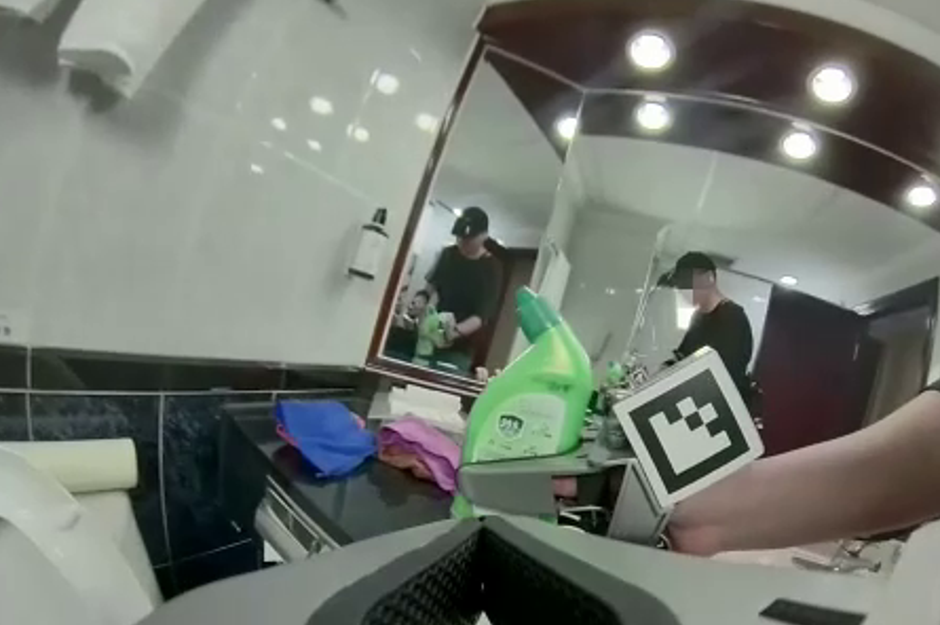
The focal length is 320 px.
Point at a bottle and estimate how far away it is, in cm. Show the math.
Position in the image: (529, 406)
Opposite edges: (498, 375), (586, 410)
Span in the image = sqrt((586 - 498)^2 + (410 - 375)^2) = 95 px
Actual span ≈ 6.7 cm
Depth = focal length * actual span / span in the image = 320 * 6.7 / 95 = 22.6 cm
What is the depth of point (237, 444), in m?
0.498
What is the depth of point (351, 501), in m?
0.422
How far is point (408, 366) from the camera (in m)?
0.882
